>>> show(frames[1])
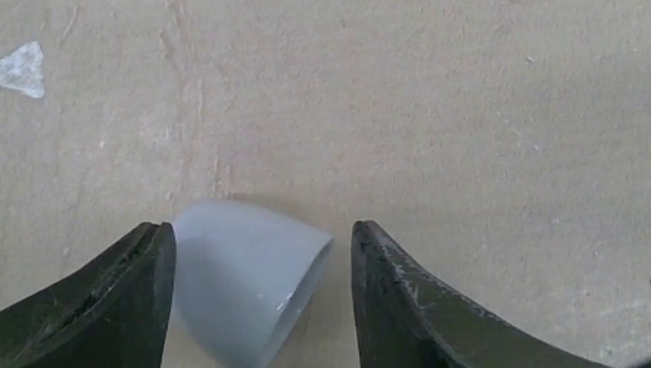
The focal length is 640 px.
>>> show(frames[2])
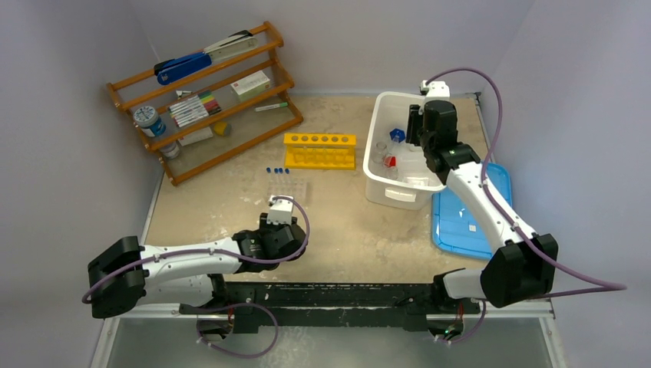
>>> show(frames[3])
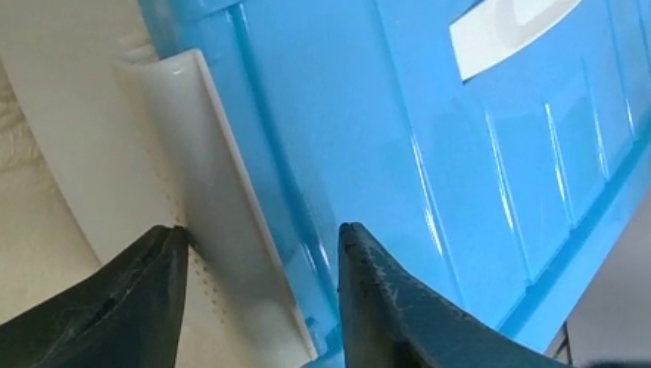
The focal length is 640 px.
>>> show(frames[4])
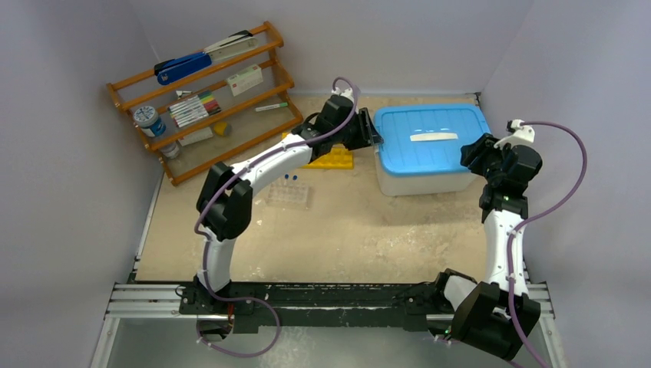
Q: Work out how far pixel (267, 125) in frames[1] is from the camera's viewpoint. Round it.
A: About 19 centimeters
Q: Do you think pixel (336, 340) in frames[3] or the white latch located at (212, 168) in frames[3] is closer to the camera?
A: The white latch located at (212, 168) in frames[3]
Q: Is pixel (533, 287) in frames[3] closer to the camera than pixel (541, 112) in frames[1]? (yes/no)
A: No
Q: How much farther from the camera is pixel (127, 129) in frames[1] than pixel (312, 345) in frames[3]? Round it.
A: 3 centimeters
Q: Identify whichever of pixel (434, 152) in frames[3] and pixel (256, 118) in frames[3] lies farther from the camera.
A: Pixel (434, 152) in frames[3]
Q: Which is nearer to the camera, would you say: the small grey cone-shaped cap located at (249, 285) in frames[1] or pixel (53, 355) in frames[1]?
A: Pixel (53, 355) in frames[1]
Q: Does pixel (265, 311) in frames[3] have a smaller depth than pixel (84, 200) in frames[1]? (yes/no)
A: Yes
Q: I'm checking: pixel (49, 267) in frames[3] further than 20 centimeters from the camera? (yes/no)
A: Yes
